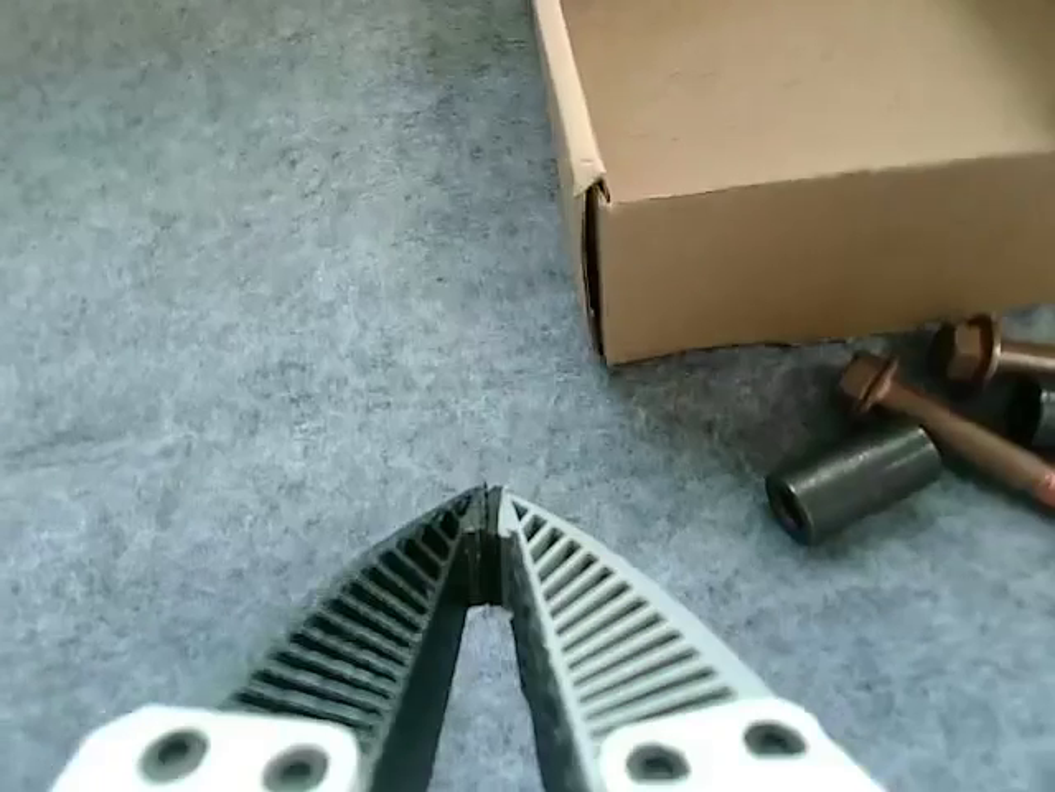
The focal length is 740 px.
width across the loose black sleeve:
0.7 inches
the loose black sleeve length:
1.4 inches
